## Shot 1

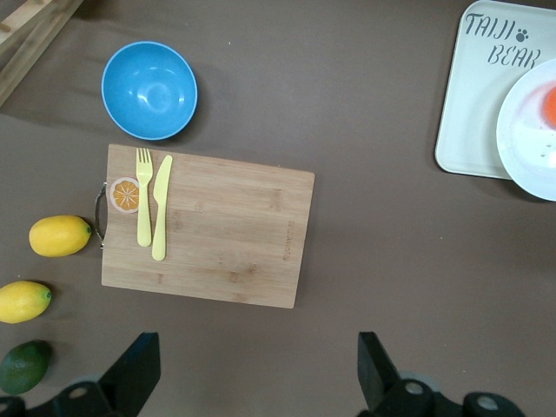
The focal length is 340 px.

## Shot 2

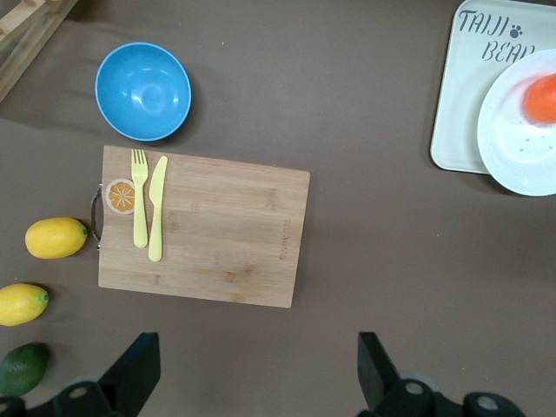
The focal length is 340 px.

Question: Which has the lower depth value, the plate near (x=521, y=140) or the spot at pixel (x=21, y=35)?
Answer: spot at pixel (x=21, y=35)

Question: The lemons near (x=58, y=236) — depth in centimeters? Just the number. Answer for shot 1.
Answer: 50.2

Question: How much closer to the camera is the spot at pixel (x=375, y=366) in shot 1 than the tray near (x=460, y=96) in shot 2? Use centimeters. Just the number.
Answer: 42.4

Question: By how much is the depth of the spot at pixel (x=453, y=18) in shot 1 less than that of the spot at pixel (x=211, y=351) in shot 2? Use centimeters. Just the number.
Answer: 8.1

